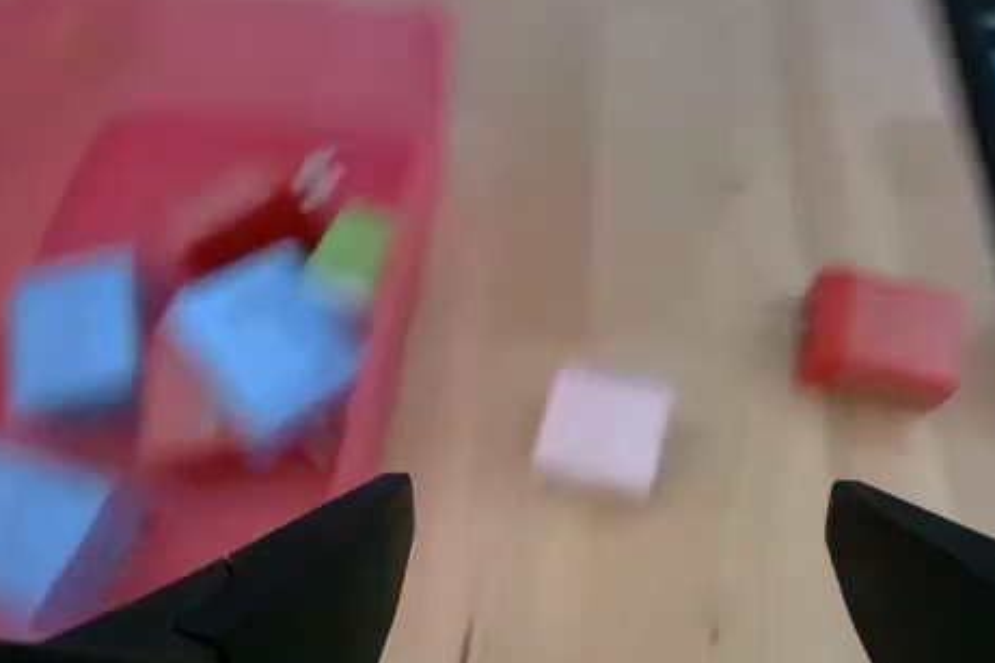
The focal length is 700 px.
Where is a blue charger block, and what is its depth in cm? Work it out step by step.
Pixel: (78, 299)
Edges: (9, 333), (143, 333)
Apparent size = 143 - 9 = 134 px
Actual size ≈ 4.8 cm
Depth = focal length * actual size / apparent size = 700 * 4.8 / 134 = 25.1 cm
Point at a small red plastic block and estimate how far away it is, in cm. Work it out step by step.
Pixel: (883, 325)
Edges: (806, 322), (961, 351)
Apparent size = sqrt((961 - 806)^2 + (351 - 322)^2) = 158 px
Actual size ≈ 5.9 cm
Depth = focal length * actual size / apparent size = 700 * 5.9 / 158 = 26.1 cm
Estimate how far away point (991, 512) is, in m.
0.272
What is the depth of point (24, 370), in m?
0.251
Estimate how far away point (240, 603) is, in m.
0.065
